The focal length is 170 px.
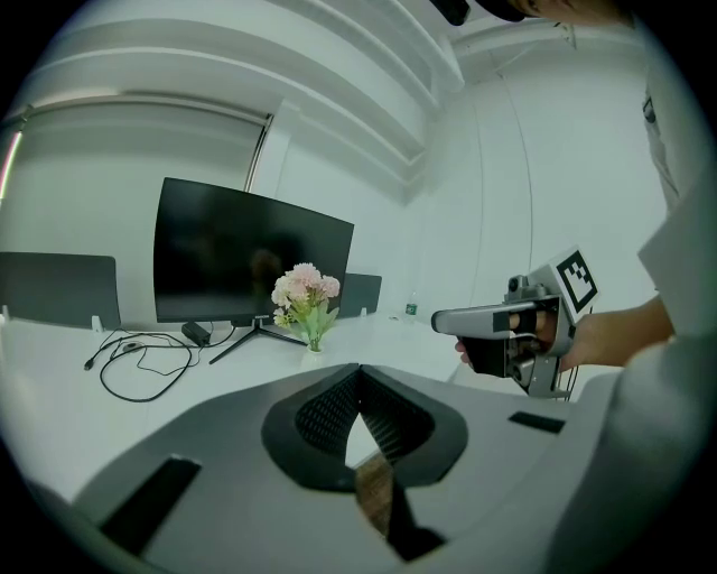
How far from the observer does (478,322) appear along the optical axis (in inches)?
5.51

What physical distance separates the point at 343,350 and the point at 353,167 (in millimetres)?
943

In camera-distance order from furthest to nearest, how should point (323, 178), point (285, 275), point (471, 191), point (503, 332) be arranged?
point (471, 191)
point (323, 178)
point (285, 275)
point (503, 332)

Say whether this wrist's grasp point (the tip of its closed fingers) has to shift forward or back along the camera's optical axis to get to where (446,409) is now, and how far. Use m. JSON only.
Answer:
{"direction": "back", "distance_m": 0.061}

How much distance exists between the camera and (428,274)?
115.1 centimetres

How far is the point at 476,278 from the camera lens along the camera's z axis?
0.919m

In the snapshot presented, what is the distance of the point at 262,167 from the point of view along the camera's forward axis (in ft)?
1.783

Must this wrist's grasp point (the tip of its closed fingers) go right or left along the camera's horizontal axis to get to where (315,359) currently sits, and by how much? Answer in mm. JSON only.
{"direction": "left", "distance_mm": 100}

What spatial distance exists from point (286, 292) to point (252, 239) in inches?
8.75

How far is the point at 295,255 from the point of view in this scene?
1.694 ft

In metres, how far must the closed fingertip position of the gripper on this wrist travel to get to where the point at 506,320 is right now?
0.130

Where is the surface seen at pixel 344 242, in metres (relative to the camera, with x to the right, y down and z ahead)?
(-0.058, -0.162, 0.638)

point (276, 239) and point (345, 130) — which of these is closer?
point (276, 239)

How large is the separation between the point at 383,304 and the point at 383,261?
1.010ft

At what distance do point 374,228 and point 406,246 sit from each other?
350mm

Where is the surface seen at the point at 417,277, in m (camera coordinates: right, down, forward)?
(0.426, -0.053, 1.207)

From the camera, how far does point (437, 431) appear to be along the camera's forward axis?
0.040 meters

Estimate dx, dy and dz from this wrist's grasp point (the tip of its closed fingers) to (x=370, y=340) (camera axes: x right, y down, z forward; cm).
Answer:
(3.8, 18.5, 59.2)

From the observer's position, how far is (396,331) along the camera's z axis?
0.842 metres

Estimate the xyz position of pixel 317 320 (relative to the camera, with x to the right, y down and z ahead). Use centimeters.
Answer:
(-8.4, 7.1, 32.8)

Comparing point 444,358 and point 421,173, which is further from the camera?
point 421,173

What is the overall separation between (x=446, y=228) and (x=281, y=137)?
1091 mm

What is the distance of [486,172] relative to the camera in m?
0.841

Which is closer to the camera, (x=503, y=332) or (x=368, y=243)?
(x=503, y=332)

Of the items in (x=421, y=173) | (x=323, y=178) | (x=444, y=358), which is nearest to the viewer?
(x=444, y=358)

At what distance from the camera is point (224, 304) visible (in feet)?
1.307

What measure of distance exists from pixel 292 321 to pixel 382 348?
405 millimetres
